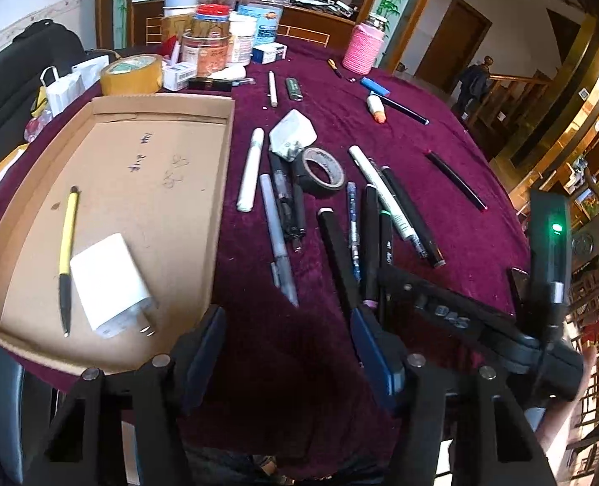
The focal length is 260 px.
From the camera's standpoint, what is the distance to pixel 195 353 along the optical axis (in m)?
0.078

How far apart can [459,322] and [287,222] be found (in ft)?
0.515

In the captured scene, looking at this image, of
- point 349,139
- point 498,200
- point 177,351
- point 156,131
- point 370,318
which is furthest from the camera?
point 498,200

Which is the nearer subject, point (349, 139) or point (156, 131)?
point (156, 131)

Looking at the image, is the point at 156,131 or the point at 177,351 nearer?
the point at 177,351

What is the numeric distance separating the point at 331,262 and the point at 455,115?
356.5 cm

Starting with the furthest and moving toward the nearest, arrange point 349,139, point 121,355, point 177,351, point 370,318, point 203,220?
point 349,139, point 203,220, point 121,355, point 370,318, point 177,351

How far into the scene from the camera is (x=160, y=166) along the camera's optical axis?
0.733ft

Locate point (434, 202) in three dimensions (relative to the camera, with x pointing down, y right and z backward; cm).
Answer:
(-5.7, 19.1, -32.5)

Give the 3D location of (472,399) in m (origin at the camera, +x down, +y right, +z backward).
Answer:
(0.047, 0.053, -0.054)

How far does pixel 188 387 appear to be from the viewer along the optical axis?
0.209 feet

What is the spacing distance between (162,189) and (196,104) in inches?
5.03

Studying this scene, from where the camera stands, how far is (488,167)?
471 millimetres

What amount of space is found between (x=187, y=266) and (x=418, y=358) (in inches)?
6.45

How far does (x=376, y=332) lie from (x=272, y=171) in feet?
0.680

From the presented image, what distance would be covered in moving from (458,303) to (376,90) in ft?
1.787

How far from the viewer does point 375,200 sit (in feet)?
0.877

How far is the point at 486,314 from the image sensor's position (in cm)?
10.0

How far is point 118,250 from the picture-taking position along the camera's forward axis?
140 mm

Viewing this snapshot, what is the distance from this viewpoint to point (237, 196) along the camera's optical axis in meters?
0.234

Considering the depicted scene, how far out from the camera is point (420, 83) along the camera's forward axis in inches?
140.39

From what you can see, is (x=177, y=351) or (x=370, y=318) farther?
(x=370, y=318)

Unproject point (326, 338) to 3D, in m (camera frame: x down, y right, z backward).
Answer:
(0.072, 0.020, -0.183)
